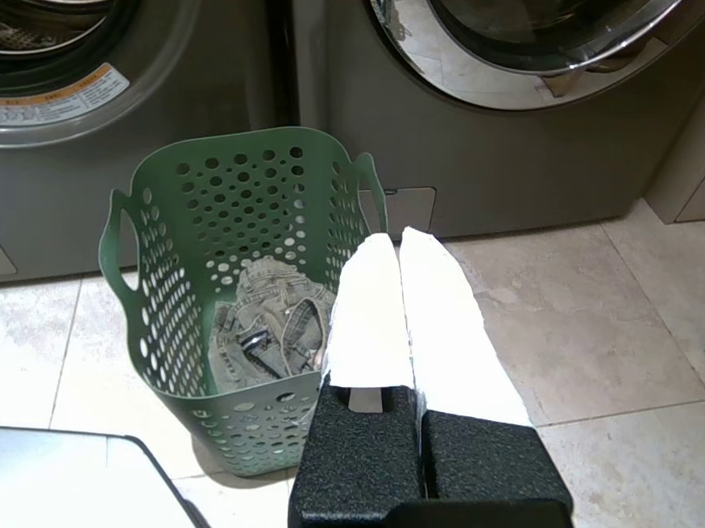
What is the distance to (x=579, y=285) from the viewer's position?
95.8 centimetres

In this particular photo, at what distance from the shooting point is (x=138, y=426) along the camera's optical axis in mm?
754

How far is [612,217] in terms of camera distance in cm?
107.2

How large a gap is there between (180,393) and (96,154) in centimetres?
38.0

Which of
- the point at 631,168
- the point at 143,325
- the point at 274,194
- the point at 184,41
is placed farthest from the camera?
the point at 631,168

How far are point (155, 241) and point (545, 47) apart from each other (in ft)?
1.982

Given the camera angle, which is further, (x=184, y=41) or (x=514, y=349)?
(x=514, y=349)

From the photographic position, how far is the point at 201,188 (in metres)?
0.748

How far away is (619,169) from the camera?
0.942 meters

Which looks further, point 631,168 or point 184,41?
point 631,168

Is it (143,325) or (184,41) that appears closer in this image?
(143,325)

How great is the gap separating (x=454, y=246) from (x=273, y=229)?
371 mm

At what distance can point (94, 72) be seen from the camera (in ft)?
2.313

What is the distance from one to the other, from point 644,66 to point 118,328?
3.051ft

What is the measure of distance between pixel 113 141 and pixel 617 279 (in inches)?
35.29

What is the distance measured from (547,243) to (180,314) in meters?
0.701

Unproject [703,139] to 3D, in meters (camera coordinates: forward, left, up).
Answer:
(0.937, -0.640, 0.227)

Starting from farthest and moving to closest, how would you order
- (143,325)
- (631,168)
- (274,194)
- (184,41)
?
(631,168), (274,194), (184,41), (143,325)

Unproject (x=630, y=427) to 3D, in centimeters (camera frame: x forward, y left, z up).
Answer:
(77.3, -41.9, -24.8)

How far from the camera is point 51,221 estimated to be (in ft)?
2.691

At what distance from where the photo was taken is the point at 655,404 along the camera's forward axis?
2.627ft

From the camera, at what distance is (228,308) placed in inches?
33.96

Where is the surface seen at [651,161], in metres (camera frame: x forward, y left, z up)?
(0.943, -0.546, 0.188)
